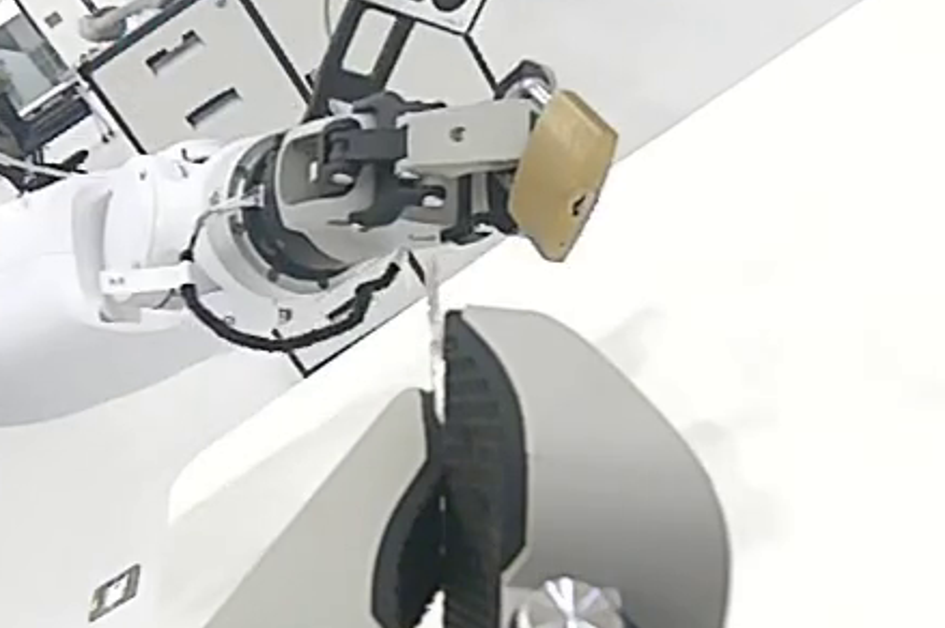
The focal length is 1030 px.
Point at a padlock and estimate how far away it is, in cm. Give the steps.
Position in the image: (562, 158)
Endpoints: (532, 244), (588, 107)
Span in the image = √((588 - 532)² + (244 - 107)²) = 148 px
True span ≈ 4.9 cm
Distance = focal length × true span / span in the image = 1030 × 4.9 / 148 = 34.1 cm
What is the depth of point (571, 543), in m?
0.096
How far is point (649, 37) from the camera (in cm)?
327.7
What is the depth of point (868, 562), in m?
0.325
